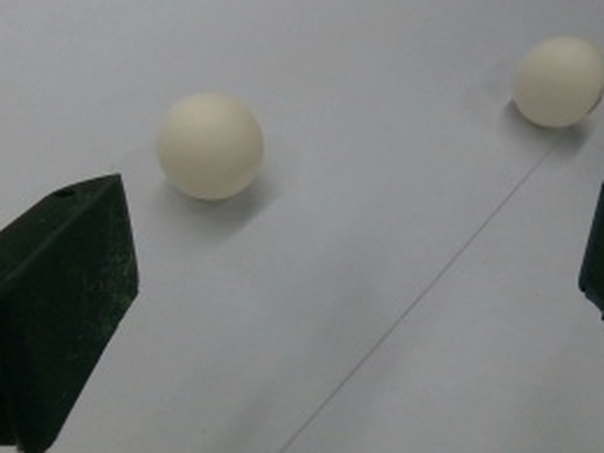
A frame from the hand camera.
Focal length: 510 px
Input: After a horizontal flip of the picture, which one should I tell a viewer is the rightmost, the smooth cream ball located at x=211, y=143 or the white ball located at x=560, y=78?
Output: the smooth cream ball
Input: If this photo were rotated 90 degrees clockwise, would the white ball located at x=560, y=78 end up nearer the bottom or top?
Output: bottom
